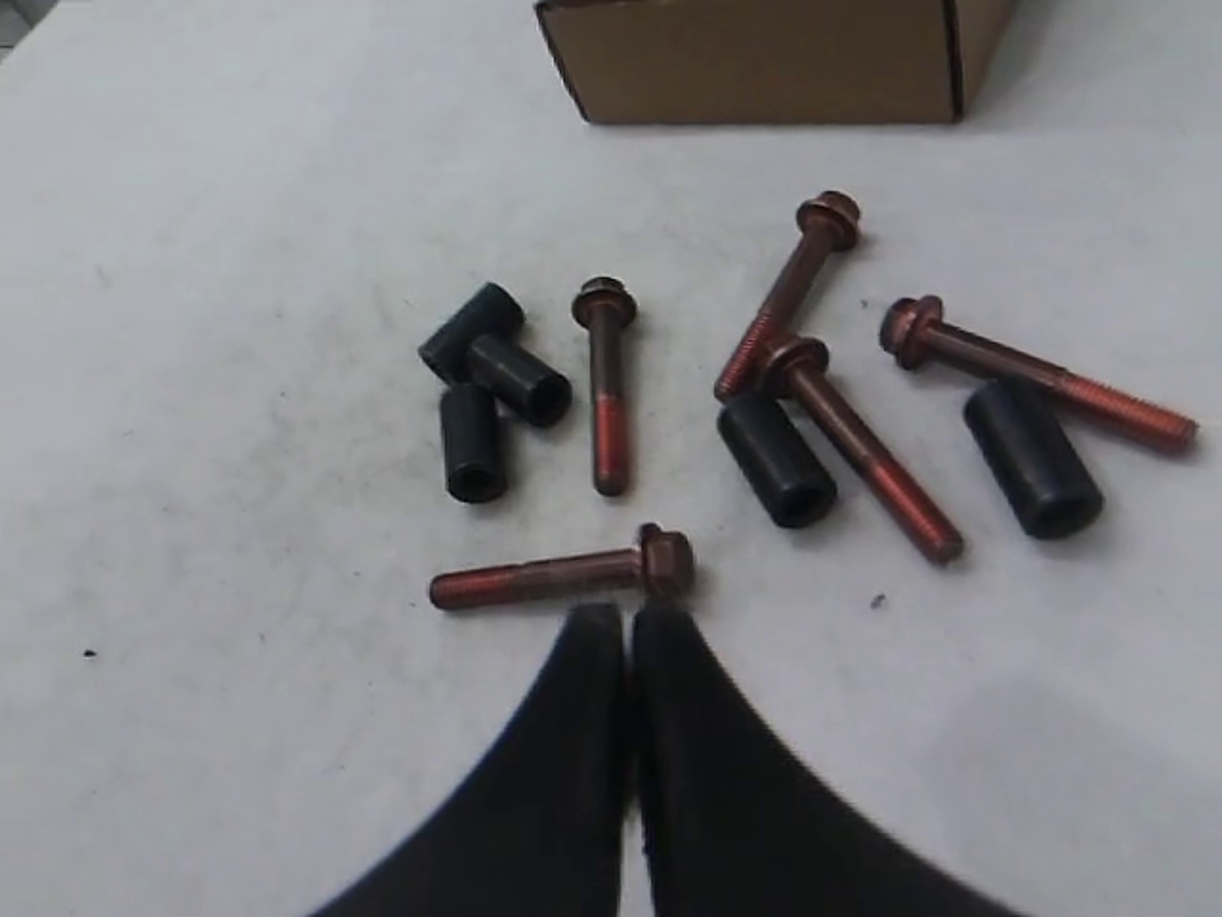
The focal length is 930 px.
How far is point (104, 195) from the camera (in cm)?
50.5
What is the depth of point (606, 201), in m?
0.345
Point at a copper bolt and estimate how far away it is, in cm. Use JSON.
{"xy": [913, 333], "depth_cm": 24.3}
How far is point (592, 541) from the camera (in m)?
0.252
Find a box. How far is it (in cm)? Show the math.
Position in the image: (642, 62)
Opposite edges: (556, 62), (988, 62)
Span in pixels = 988 - 556 = 432 px
Physical span: about 15.3 cm
Distance from the camera = focal length * physical span / span in pixels = 930 * 15.3 / 432 = 32.9 cm
